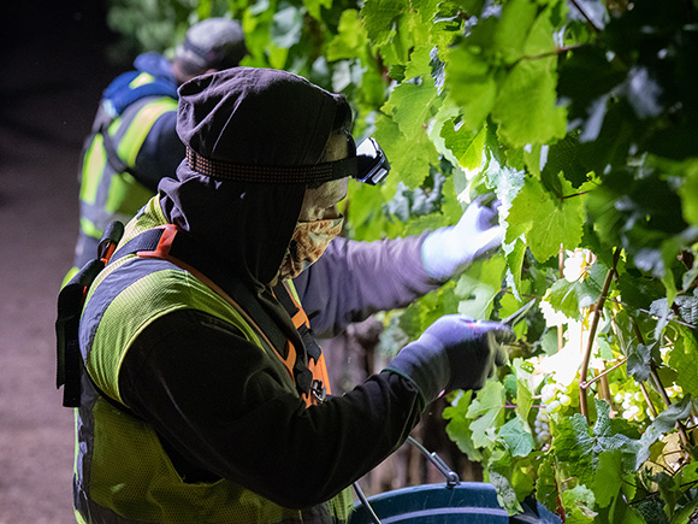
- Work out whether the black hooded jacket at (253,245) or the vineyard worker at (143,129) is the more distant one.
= vineyard worker
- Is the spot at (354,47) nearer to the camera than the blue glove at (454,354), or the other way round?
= blue glove at (454,354)
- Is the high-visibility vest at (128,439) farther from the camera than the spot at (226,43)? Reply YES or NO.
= NO
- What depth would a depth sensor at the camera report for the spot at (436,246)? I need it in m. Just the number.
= 2.09
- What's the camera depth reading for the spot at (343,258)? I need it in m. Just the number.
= 2.17
